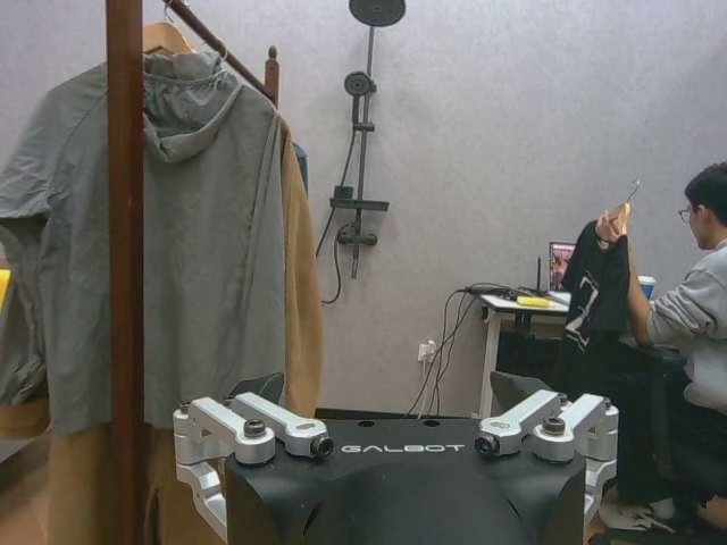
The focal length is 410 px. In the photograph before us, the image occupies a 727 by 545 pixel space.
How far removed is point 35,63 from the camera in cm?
189.1

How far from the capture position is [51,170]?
66.7 cm

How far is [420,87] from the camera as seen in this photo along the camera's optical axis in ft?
6.199

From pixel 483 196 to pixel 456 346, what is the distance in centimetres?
74.0

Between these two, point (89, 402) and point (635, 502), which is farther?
point (635, 502)

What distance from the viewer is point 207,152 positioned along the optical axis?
27.58 inches

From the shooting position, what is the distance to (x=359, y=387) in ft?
6.781

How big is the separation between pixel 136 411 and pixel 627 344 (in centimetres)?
130.8

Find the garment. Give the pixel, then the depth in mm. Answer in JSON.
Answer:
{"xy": [593, 298], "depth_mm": 1159}

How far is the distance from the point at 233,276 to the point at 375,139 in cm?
136.7

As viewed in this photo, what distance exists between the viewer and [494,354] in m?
1.797

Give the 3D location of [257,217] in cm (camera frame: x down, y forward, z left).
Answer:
(-9.0, 72.5, 17.3)

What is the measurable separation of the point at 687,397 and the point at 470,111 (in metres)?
1.387

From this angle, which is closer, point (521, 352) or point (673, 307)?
point (673, 307)

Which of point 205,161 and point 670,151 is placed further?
point 670,151

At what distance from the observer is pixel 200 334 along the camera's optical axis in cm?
72.5

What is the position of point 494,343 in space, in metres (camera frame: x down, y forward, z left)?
(0.327, 1.793, -0.609)

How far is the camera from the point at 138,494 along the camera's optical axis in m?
0.712
